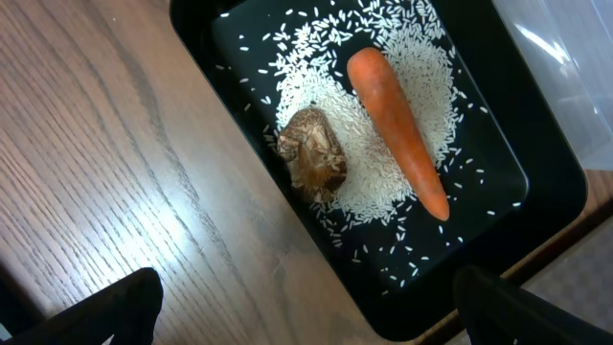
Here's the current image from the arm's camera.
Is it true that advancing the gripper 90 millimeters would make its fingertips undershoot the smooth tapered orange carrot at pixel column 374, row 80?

Yes

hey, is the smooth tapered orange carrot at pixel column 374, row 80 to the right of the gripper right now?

Yes

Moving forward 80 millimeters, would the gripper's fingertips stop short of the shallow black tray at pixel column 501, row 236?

Yes

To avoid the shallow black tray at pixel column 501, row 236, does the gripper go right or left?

Left

